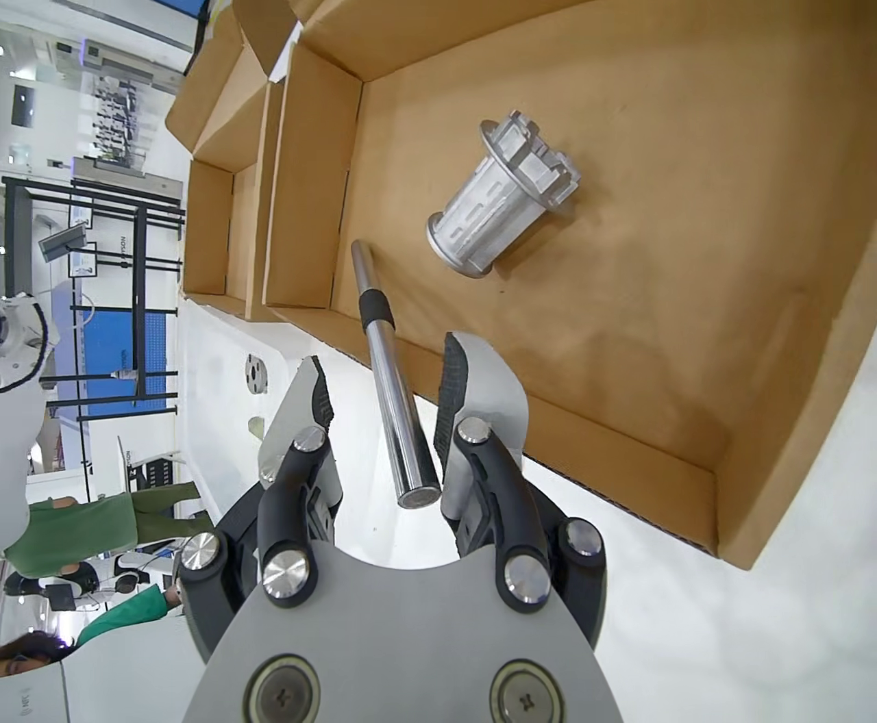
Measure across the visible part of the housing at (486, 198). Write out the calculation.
Actual size ≈ 6.9 cm
Opposite edges: (434, 250), (545, 142)
Apparent size = √((545 − 434)² + (250 − 142)²) = 155 px
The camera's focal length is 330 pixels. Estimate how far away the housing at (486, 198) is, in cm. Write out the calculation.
Distance = focal length × actual size ÷ apparent size = 330 × 6.9 ÷ 155 = 14.7 cm
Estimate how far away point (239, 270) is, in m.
0.504
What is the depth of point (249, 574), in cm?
6.5
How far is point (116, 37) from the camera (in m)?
2.795
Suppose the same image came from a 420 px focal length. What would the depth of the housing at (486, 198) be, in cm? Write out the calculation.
Distance = focal length × actual size ÷ apparent size = 420 × 6.9 ÷ 155 = 18.7 cm
